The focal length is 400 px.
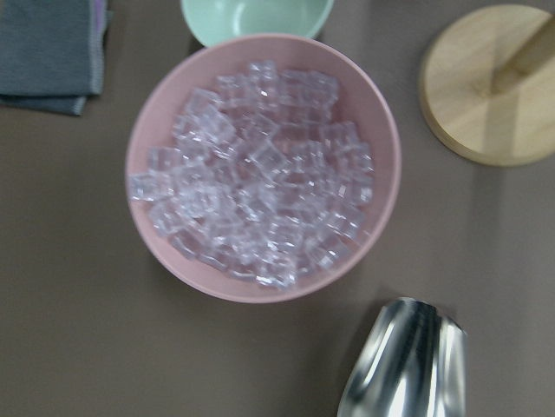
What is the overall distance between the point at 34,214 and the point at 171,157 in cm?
18.9

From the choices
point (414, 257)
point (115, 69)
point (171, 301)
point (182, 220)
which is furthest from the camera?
point (115, 69)

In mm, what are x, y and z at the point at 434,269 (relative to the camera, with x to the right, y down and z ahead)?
(142, 57, 365)

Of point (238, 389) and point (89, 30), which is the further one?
point (89, 30)

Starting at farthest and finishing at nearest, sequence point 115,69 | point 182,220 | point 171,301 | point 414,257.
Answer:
point 115,69 > point 171,301 > point 414,257 > point 182,220

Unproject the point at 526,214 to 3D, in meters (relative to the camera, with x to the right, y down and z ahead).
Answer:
(0.224, 0.006, 0.361)

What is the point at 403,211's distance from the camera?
1.228 ft

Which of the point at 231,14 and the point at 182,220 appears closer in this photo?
the point at 182,220

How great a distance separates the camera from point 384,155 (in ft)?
1.026

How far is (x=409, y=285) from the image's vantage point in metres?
0.366

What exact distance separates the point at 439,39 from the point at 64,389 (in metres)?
0.501

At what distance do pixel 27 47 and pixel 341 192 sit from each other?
380mm

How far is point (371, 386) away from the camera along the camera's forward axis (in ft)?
1.055

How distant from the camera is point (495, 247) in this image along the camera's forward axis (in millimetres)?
361

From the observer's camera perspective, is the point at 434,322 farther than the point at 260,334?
No

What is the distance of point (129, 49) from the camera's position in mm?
427

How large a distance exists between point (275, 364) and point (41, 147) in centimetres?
33.2

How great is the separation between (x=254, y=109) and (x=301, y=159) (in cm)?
6.0

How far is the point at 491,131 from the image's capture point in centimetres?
36.5

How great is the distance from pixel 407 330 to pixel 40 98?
0.435 metres

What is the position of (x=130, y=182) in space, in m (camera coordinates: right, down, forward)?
(-0.118, -0.019, 0.319)

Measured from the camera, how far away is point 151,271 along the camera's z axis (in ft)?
1.311

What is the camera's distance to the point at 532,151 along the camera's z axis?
360mm
